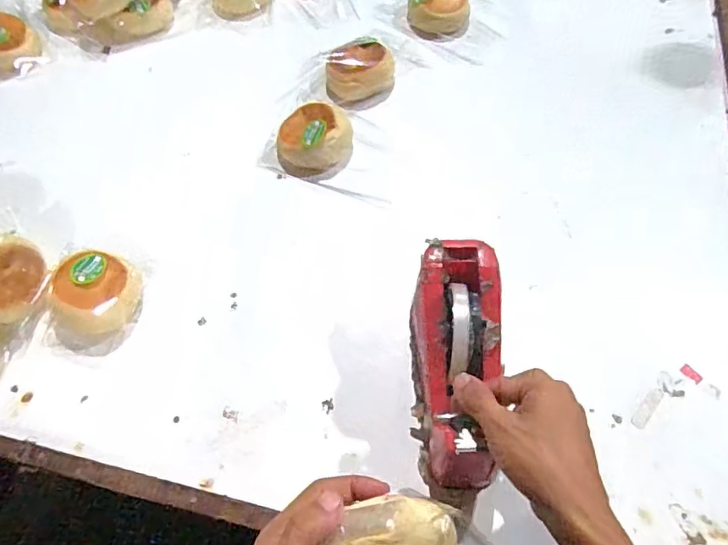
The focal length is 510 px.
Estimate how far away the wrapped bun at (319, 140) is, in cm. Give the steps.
Opposite edges: (317, 101), (317, 179)
Physical span ≈ 9.7 cm
Span in the image = 179 − 101 = 78 px
Depth = focal length × physical span / span in the image = 510 × 9.7 / 78 = 63.4 cm
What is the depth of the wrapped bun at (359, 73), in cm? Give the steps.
Opposite edges: (324, 70), (395, 70)
Physical span ≈ 9.6 cm
Span in the image = 395 − 324 = 71 px
Depth = focal length × physical span / span in the image = 510 × 9.6 / 71 = 69.0 cm
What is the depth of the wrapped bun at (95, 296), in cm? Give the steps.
Opposite edges: (95, 249), (95, 355)
Physical span ≈ 11.1 cm
Span in the image = 355 − 249 = 106 px
Depth = focal length × physical span / span in the image = 510 × 11.1 / 106 = 53.4 cm
